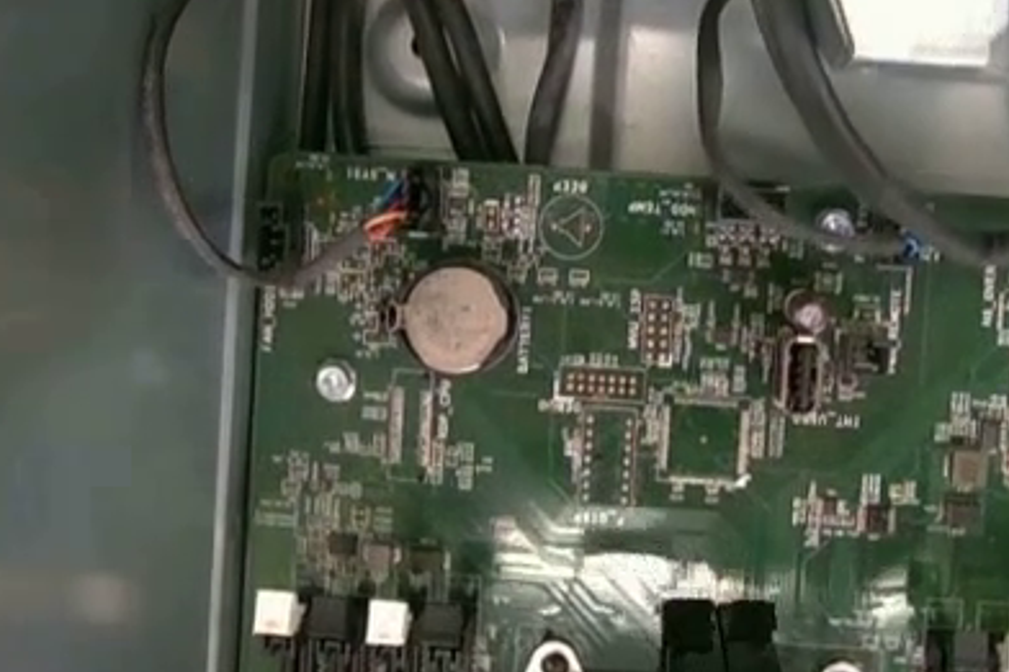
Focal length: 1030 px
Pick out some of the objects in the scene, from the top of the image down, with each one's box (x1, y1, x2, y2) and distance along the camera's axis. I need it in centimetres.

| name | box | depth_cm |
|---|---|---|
| metal screw | [816, 209, 857, 239] | 19.5 |
| metal screw | [314, 360, 358, 404] | 19.7 |

